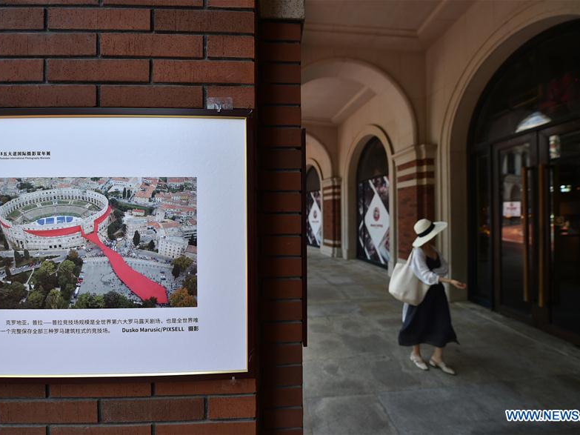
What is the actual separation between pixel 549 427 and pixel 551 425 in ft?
0.15

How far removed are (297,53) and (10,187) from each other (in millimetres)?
1234

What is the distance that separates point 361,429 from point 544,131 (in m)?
4.67

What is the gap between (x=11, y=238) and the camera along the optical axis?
1254 millimetres

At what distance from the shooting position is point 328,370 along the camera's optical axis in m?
3.70

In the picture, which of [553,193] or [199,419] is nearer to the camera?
[199,419]

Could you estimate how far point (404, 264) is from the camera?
153 inches

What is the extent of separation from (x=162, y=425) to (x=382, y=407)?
88.4 inches

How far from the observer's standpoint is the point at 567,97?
4.55m

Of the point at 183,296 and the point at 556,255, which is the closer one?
the point at 183,296

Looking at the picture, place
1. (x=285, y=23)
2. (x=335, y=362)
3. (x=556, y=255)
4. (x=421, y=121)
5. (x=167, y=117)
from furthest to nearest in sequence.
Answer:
(x=421, y=121) → (x=556, y=255) → (x=335, y=362) → (x=285, y=23) → (x=167, y=117)

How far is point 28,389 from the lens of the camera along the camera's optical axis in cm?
131

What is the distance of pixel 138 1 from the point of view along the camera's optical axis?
1329 mm

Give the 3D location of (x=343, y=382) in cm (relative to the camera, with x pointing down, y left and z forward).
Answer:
(162, -53, 345)

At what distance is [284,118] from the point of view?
1500 millimetres

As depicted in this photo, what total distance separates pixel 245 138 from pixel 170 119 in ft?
0.92

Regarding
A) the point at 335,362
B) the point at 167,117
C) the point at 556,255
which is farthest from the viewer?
the point at 556,255

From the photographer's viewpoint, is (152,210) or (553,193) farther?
(553,193)

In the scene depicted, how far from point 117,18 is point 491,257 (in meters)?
6.45

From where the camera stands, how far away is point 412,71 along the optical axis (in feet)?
24.5

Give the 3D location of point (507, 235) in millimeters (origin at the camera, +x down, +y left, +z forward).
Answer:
(288, -3533, 5676)

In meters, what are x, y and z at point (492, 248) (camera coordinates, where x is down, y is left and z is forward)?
(0.54, -3.49, 6.03)

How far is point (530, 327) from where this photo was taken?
5090mm
